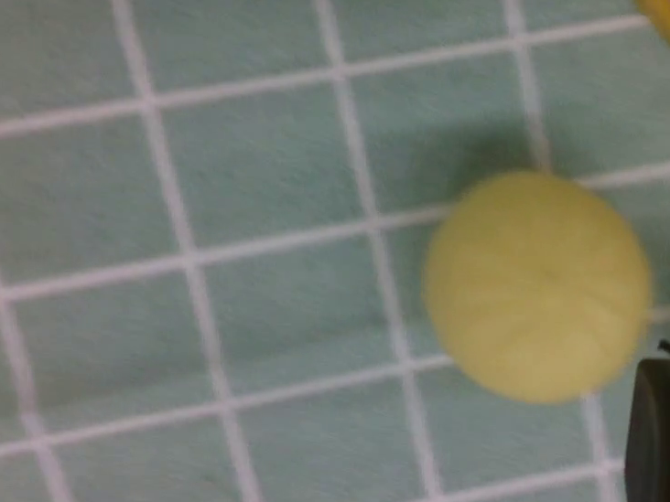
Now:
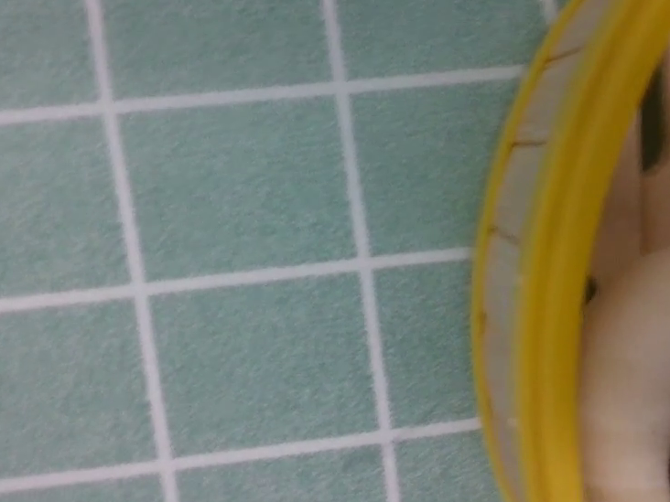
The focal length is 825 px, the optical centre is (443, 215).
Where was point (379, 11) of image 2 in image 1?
out of view
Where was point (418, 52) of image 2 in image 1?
out of view
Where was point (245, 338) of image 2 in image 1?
out of view
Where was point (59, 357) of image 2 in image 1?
out of view
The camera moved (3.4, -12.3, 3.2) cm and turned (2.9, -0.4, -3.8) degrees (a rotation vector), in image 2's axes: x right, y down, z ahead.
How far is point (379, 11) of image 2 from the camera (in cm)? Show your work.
Same point in image 1: out of view, so can't triangulate
Depth by eye ≈ 17.7 cm
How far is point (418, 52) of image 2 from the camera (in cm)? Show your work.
Same point in image 1: out of view, so can't triangulate
Depth by eye ≈ 17.9 cm
